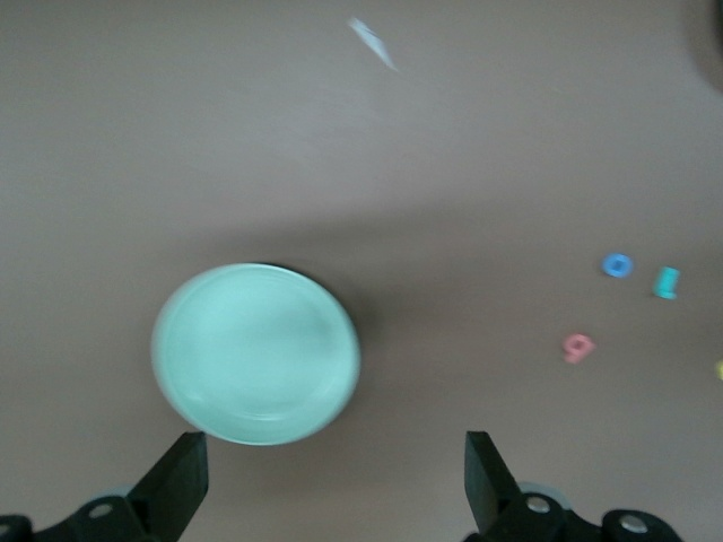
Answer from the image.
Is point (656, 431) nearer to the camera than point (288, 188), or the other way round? Point (288, 188).
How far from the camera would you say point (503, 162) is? Around 431 millimeters.
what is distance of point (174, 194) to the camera Around 422 millimeters.
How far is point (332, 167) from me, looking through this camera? Around 424 millimeters.
